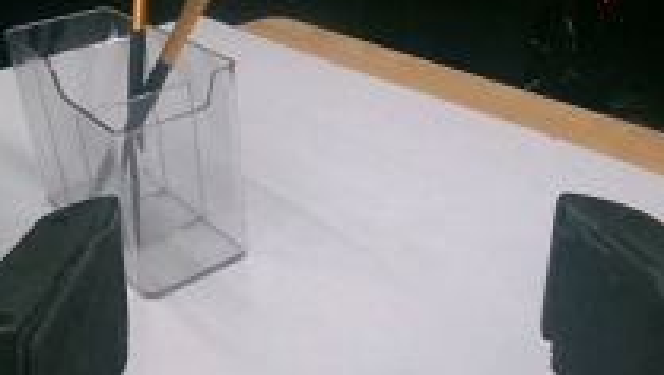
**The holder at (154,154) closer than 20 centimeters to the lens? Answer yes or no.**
no

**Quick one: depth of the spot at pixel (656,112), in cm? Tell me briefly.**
The spot at pixel (656,112) lies at roughly 183.3 centimeters from the camera.

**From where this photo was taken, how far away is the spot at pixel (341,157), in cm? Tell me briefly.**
Along the camera's viewing axis, the spot at pixel (341,157) is 44.0 centimeters out.

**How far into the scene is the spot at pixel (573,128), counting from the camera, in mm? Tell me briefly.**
Along the camera's viewing axis, the spot at pixel (573,128) is 519 millimeters out.

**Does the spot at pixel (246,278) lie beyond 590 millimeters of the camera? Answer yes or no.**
no

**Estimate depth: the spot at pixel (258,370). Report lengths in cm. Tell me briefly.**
The range from the camera to the spot at pixel (258,370) is 27.9 centimeters.

